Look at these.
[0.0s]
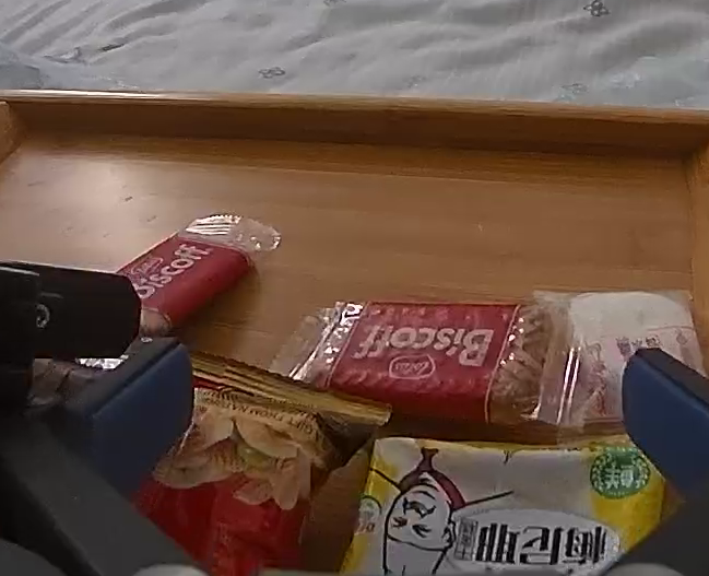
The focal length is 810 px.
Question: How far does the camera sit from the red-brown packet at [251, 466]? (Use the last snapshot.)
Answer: ~166mm.

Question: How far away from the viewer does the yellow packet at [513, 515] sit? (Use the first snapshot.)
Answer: ~169mm.

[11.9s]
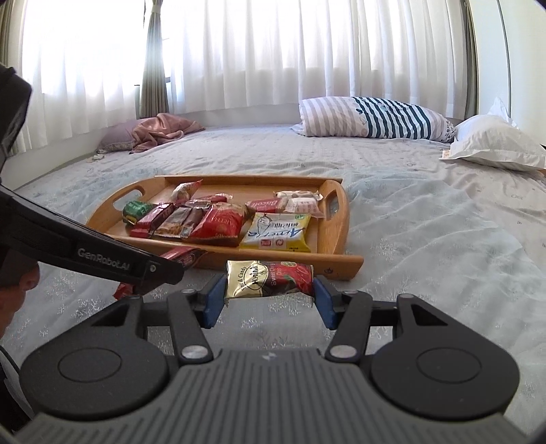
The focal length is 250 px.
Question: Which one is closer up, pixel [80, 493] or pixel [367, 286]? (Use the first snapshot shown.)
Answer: Pixel [80, 493].

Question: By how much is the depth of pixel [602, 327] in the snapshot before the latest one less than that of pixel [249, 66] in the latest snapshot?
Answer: 1313mm.

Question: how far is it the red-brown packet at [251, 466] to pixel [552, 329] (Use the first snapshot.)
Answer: ~85mm.

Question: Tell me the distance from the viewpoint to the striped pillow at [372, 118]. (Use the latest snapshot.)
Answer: ~1142mm.

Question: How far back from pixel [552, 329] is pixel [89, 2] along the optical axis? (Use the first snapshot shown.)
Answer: ~347mm.

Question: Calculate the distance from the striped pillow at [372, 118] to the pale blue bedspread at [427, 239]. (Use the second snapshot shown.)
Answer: ~1064mm.

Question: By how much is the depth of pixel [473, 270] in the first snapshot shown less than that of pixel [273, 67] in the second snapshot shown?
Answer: 1251mm.

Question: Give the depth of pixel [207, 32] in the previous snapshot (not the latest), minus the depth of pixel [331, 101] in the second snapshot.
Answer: -771mm.

